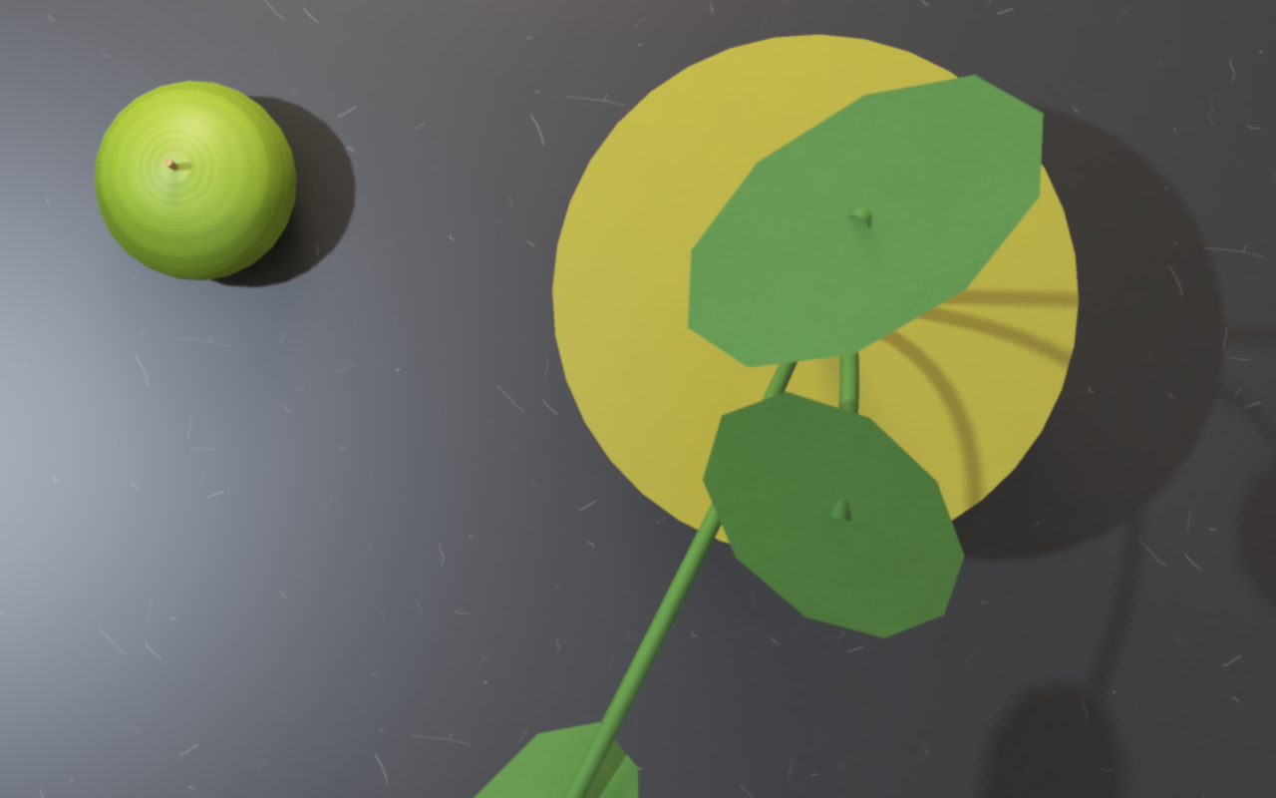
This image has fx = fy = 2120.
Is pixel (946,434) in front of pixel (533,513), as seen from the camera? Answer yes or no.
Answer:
Yes.
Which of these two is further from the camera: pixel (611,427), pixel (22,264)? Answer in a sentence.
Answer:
Of the two, pixel (611,427) and pixel (22,264), the farther is pixel (22,264).
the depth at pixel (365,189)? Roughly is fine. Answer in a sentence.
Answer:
The distance between the lens and pixel (365,189) is 29 inches.
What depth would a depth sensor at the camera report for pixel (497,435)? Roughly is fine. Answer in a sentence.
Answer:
From the viewpoint of this photo, pixel (497,435) is 29 inches away.
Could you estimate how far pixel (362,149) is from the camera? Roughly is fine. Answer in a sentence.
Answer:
Measured from the camera, pixel (362,149) is 29 inches away.
